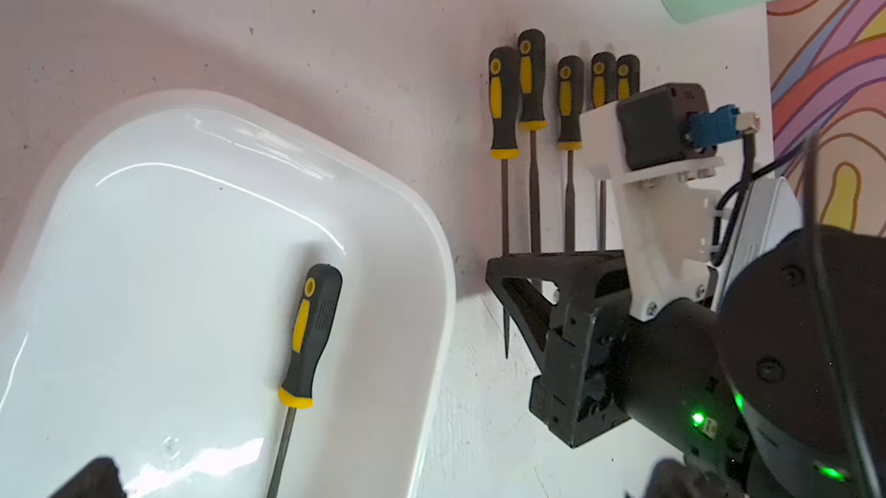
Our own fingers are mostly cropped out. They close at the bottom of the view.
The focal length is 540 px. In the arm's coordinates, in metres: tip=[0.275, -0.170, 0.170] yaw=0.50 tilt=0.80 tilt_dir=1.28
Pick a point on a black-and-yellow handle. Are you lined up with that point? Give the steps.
Black-and-yellow handle: pixel (321, 286)
Going straight down, the gripper lands at: (155, 339)
Error right in the image ≈ 0.067 m
Error up in the image ≈ 0.017 m
Image right, in the arm's axes = (cos(yaw), sin(yaw)) = (cos(0.50), sin(0.50)) = (0.878, 0.479)
Image up, in the arm's axes = (-sin(yaw), cos(yaw)) = (-0.479, 0.878)
Move = error right × image right + error up × image up = 0.067 × (0.878, 0.479) + 0.017 × (-0.479, 0.878) = (0.051, 0.047) m
Goal = tip + move = (0.275, -0.170) + (0.051, 0.047) = (0.326, -0.123) m
Distance to move = √(0.051² + 0.047²) = 0.069 m
Lined up (within 0.02 m)? 0.069 ≥ 0.02, so no
